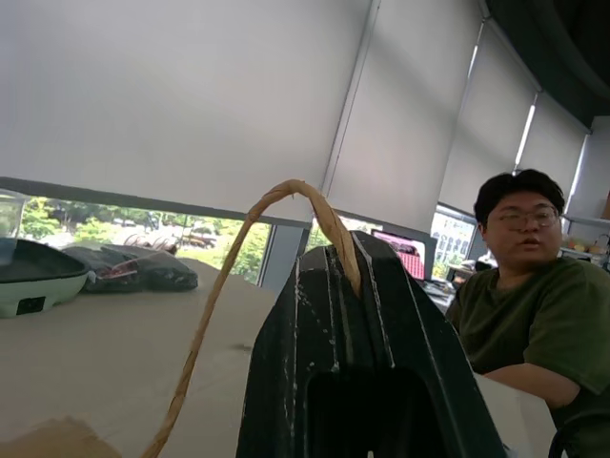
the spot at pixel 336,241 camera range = 8.0 cm
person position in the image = 519,285
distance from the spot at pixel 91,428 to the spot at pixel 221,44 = 96.9 cm
